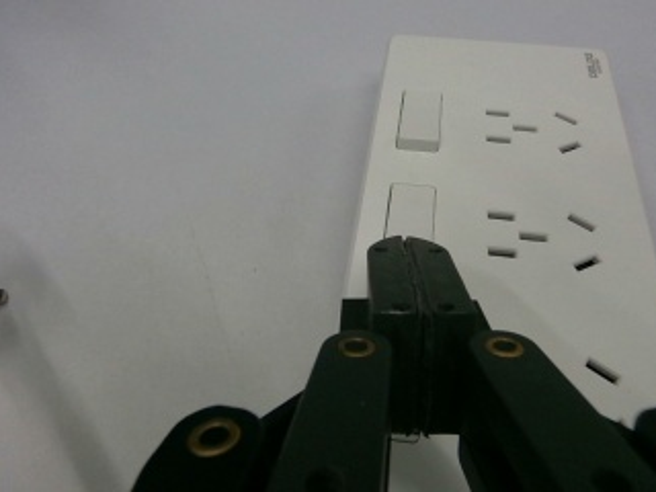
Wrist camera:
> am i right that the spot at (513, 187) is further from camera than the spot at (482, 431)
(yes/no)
yes
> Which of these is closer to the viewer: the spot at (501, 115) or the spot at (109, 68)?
the spot at (501, 115)
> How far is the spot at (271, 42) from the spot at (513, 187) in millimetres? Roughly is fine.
147 millimeters
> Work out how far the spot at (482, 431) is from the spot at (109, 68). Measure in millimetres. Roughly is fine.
226 millimeters
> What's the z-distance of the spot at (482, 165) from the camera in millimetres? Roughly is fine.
137 millimeters
